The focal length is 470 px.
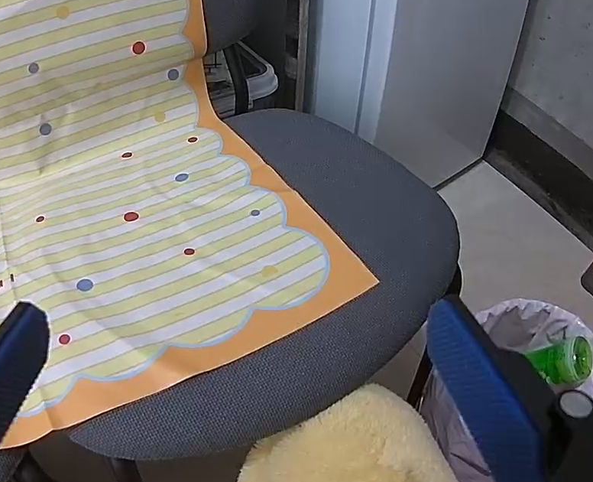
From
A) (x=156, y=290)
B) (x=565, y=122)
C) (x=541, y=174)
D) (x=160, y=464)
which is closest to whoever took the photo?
(x=156, y=290)

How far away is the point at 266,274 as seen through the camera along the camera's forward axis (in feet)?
1.353

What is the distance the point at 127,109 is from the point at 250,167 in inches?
6.70

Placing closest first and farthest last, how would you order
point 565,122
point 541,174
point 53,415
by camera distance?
1. point 53,415
2. point 565,122
3. point 541,174

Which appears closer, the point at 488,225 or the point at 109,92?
the point at 109,92

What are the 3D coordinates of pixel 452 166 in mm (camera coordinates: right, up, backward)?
(403, 180, -1151)

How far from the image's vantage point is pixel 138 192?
48.2 cm

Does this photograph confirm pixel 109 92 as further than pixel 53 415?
Yes

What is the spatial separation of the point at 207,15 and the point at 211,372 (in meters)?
0.401

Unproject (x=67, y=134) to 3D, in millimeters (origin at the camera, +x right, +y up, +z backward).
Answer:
(-266, 121, -494)

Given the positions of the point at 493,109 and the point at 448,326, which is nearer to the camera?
the point at 448,326

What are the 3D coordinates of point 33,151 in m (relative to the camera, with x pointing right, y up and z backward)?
(-0.303, 0.098, -0.476)

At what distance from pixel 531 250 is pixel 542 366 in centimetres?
54.5

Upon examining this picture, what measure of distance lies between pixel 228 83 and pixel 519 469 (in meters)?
0.629

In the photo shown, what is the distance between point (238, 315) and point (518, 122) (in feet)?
3.655

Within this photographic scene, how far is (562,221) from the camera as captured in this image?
1.137 meters

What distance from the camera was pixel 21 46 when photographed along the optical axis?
392 mm

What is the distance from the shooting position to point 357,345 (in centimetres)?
37.6

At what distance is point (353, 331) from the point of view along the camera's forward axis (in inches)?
14.98

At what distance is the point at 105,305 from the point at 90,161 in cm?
22.4

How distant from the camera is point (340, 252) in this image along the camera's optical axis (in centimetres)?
43.2

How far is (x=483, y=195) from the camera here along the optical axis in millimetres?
1182

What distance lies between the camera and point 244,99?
24.66 inches
